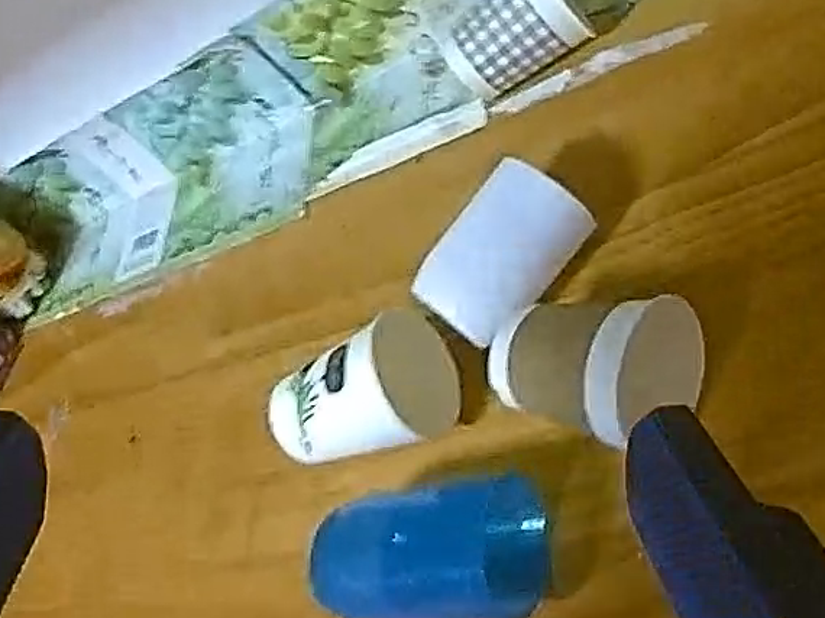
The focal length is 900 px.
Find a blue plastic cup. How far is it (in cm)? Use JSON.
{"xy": [429, 552], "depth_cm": 35.7}
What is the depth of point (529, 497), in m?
0.379
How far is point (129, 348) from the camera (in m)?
0.685
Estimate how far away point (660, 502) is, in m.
0.102
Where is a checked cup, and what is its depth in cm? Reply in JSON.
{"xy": [508, 13], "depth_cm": 53.8}
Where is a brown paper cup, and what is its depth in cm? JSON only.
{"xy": [602, 363], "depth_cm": 35.0}
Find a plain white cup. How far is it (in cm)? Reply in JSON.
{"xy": [501, 252], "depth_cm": 44.8}
